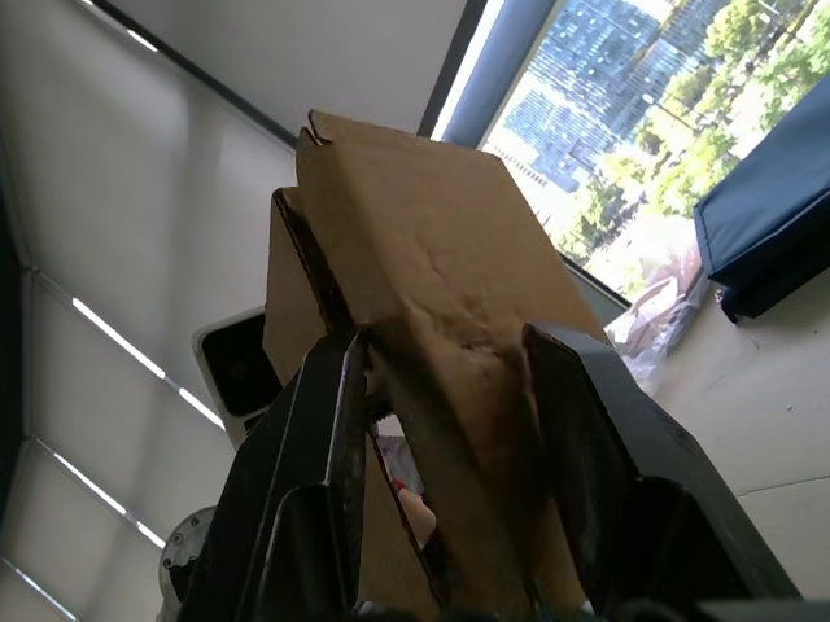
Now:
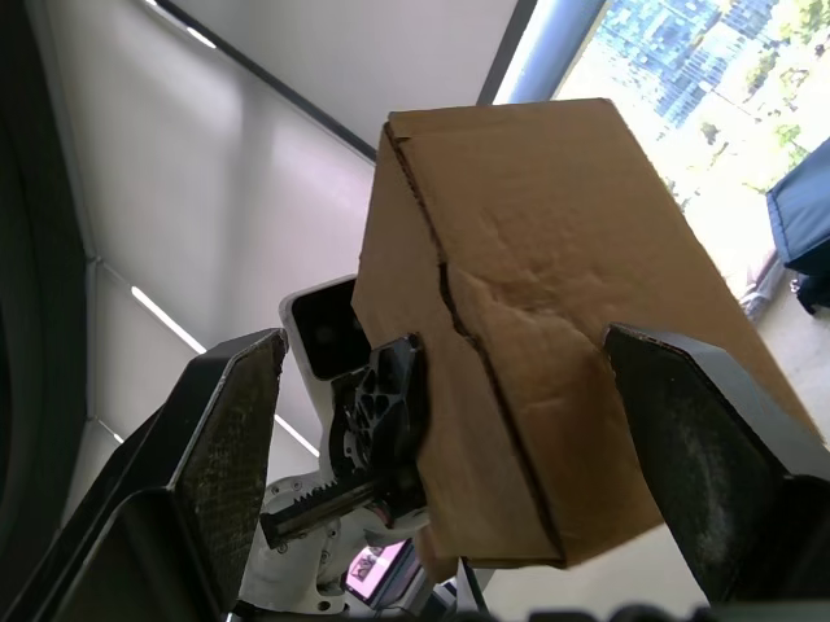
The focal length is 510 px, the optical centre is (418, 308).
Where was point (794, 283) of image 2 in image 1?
[718, 293]
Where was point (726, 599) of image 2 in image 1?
on the gripper
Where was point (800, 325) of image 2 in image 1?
[725, 334]
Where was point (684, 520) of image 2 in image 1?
on the gripper
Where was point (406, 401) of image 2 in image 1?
moved
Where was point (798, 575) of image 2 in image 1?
on the gripper
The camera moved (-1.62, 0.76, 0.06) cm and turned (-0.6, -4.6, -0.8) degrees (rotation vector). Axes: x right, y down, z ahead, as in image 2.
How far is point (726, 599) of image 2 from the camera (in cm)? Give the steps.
Same point in image 1: it moves with the camera, so can't triangulate
Depth: about 6.8 cm
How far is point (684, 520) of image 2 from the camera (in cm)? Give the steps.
Same point in image 1: it moves with the camera, so can't triangulate
Depth: about 7.7 cm
